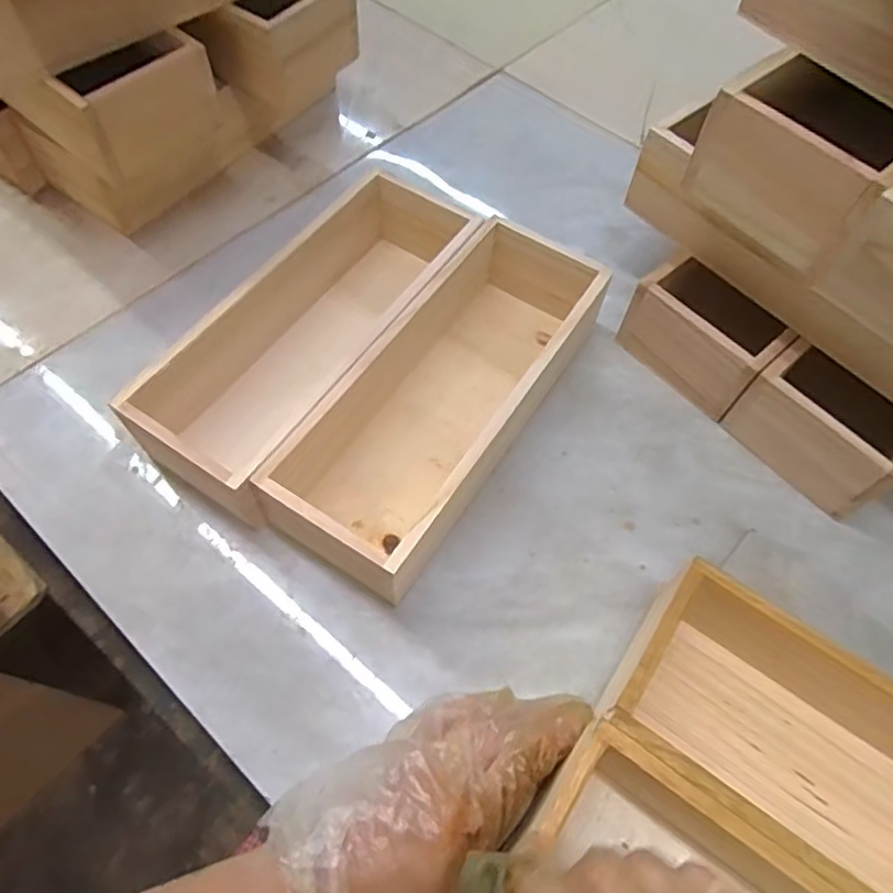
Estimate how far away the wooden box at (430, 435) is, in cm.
42.8
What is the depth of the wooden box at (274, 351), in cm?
45.6
